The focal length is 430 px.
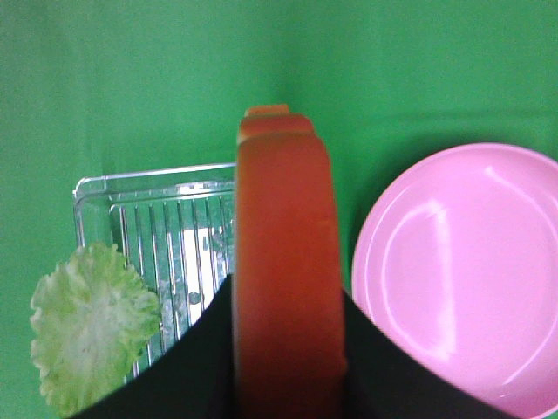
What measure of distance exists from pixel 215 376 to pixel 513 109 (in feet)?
1.20

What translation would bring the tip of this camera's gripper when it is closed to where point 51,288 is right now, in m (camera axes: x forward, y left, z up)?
(0.135, 0.133, -0.026)

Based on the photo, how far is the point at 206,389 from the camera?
0.07 metres

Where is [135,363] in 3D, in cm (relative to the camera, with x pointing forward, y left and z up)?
(33.5, 11.0, -13.4)

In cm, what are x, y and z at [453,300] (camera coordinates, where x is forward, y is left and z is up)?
(34.9, -14.2, -8.9)

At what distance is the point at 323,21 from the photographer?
0.35 m

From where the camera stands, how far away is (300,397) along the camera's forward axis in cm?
7.0

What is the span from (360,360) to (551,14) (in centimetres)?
39.9

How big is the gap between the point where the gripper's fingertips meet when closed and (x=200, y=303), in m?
0.24

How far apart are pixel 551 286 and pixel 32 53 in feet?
1.49

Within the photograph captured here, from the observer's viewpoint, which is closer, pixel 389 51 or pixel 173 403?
pixel 173 403

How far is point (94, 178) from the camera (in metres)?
0.34

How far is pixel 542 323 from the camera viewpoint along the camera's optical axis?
13.79 inches

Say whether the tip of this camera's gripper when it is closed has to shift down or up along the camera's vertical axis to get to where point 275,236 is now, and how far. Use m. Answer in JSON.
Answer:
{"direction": "up", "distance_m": 0.024}

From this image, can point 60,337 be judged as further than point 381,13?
No

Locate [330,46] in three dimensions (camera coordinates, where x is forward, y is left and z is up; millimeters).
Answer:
(352, -43, 117)

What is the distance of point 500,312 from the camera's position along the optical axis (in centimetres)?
35.1

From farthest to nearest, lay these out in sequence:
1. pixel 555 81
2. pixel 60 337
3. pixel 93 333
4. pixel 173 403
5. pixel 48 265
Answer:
pixel 555 81 > pixel 48 265 > pixel 93 333 > pixel 60 337 > pixel 173 403

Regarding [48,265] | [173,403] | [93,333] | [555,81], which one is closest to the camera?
[173,403]

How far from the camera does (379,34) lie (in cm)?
35.4

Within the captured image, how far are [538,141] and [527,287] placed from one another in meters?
0.12

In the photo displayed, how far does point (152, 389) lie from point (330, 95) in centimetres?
31.1

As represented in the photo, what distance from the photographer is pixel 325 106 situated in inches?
13.82

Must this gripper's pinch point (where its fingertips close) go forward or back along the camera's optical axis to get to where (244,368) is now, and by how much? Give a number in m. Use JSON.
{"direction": "back", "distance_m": 0.051}

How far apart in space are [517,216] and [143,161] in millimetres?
304

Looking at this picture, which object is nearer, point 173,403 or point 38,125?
point 173,403

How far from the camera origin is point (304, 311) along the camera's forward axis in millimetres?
71
